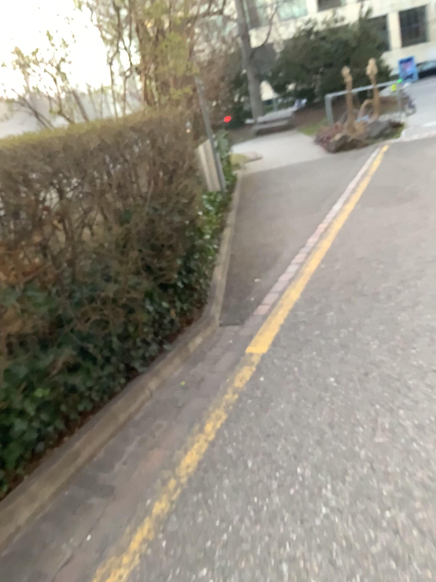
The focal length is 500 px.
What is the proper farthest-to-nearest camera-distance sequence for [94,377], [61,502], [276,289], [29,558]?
[276,289], [94,377], [61,502], [29,558]

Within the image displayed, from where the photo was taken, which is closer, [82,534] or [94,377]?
[82,534]

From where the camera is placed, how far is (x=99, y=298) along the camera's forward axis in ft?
8.56

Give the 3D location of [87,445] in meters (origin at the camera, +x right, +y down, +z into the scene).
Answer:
(-0.62, 0.73, 2.39)

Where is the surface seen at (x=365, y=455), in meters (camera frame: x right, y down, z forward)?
(0.59, 0.66, 2.03)

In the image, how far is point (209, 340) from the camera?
3381 mm

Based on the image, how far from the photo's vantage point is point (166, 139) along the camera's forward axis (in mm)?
3124

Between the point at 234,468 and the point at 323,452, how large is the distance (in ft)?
1.24

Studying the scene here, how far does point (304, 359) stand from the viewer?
289cm

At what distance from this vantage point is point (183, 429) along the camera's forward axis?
251cm

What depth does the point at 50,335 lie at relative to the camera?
2.28m

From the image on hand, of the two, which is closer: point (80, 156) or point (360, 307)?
point (80, 156)

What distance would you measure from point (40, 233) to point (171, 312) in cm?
123

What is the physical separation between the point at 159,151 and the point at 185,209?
1.62 ft

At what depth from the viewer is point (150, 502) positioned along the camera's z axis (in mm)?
2075

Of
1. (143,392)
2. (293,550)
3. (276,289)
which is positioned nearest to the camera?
(293,550)

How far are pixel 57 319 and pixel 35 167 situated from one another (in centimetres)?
68

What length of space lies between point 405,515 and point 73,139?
2.06 meters

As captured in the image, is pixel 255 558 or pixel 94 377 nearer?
pixel 255 558

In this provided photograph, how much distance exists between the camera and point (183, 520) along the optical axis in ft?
6.32

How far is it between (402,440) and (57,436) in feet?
5.06

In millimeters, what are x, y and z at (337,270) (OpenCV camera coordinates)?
(984, -169, 4161)

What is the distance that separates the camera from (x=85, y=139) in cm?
239
